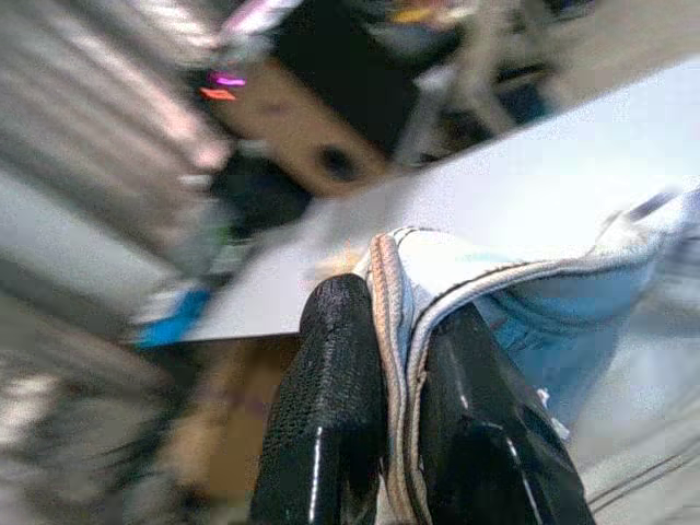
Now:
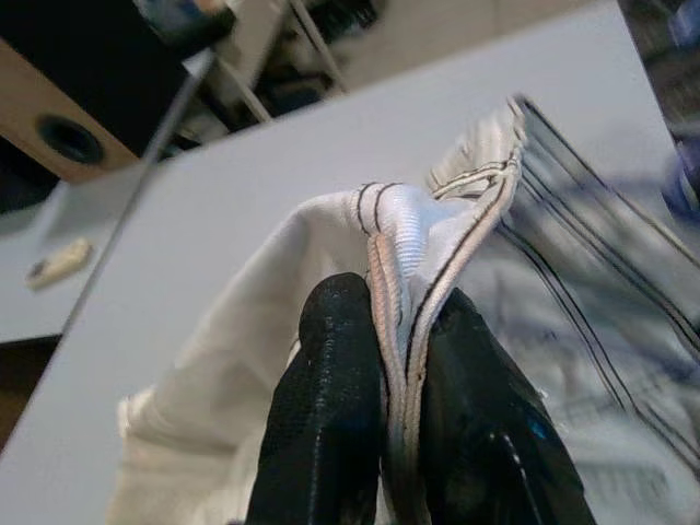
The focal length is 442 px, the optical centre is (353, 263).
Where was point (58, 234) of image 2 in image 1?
[328, 241]
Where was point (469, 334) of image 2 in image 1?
on the gripper
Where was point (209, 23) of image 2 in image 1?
[443, 40]
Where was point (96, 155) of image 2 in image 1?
[356, 175]
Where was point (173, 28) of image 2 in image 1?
[408, 52]
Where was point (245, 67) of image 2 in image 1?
[473, 75]
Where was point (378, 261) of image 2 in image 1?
moved
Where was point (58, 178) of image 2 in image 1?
[319, 197]
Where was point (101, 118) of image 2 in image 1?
[362, 142]
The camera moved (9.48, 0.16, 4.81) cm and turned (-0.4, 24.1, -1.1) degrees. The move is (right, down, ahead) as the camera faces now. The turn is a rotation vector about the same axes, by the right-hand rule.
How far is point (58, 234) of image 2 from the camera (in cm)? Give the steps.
Same point in image 1: (328, 241)
Lens distortion: small
With the camera's turn undone = (328, 241) rotated by (0.4, -24.1, 1.1) degrees = (125, 232)
Disparity in x = 125 - 58 = 67 px
Pixels from centre = 125 - 353 = -228 px
Depth = (focal length × move right - pixels from centre × move ahead) / disparity = (442 × 9.48 - (-228) × 4.81) / 67 = (4190.16 - (-1096.68)) / 67 = 5286.84 / 67 = 78.9 cm
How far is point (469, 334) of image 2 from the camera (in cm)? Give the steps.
Same point in image 1: it moves with the camera, so can't triangulate
Estimated depth ≈ 6.4 cm
